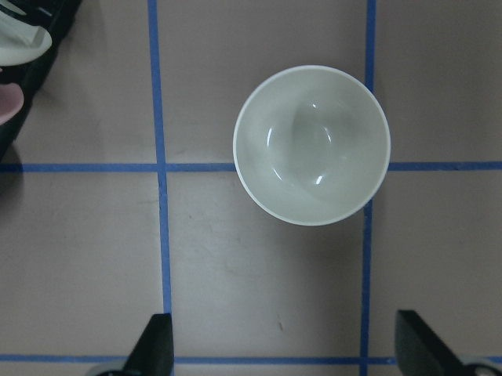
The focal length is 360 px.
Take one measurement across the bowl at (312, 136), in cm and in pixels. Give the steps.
Physical span ≈ 15.2 cm
Edges: (311, 65), (311, 225)
Apparent span = 225 - 65 = 160 px
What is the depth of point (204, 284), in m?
0.440
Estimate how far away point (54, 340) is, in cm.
45.2
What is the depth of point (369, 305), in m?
0.440
